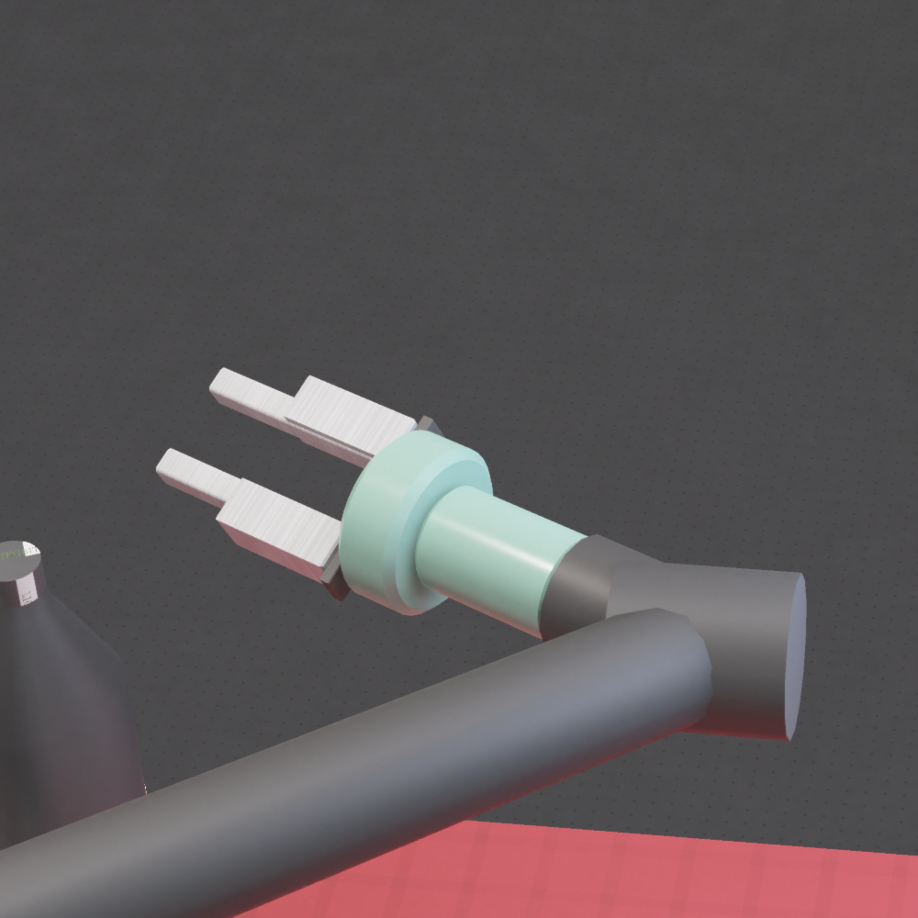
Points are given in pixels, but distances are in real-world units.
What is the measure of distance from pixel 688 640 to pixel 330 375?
2.224 metres

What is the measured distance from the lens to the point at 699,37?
13.767 ft

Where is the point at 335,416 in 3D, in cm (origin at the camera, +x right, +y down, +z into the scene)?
(-5.8, -2.0, 166.0)

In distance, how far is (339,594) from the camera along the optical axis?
163.1 cm

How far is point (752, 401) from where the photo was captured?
362.6cm

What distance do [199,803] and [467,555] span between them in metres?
0.269

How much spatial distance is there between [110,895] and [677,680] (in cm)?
29.8

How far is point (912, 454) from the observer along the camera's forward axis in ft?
11.603

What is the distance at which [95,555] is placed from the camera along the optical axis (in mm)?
3508

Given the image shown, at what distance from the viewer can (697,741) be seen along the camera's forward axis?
3229 mm

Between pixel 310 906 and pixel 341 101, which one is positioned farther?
pixel 341 101

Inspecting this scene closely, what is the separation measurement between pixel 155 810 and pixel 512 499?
2.188 metres

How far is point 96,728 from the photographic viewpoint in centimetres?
167.7

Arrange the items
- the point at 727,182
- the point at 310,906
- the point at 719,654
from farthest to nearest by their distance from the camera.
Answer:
the point at 727,182
the point at 310,906
the point at 719,654

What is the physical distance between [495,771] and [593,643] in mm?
85

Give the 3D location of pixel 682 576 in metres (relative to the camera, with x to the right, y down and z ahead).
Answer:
(0.097, 0.051, 1.535)

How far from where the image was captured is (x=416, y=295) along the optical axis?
3.821 meters

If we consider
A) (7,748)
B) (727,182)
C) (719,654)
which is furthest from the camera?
(727,182)

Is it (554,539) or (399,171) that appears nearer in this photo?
(554,539)

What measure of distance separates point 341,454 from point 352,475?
1.911 metres

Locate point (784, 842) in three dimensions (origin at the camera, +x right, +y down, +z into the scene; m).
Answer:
(0.288, 0.339, 3.117)

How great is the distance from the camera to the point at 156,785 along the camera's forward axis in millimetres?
3237

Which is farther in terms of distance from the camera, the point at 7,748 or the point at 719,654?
the point at 7,748
